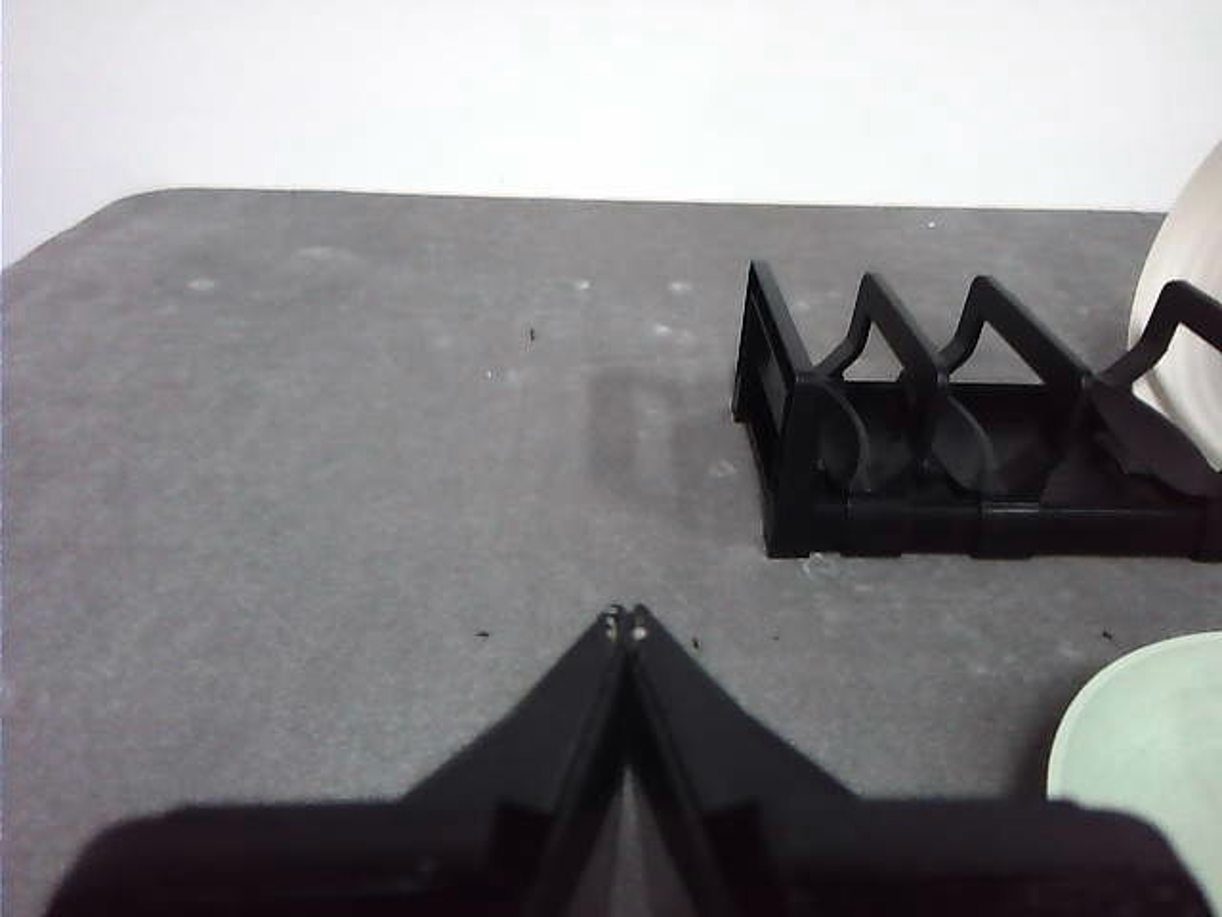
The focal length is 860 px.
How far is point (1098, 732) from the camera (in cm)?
24.8
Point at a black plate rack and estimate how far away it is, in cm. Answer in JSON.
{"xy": [923, 459], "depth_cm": 37.4}
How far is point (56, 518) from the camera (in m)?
0.35
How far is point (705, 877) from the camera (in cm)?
7.4
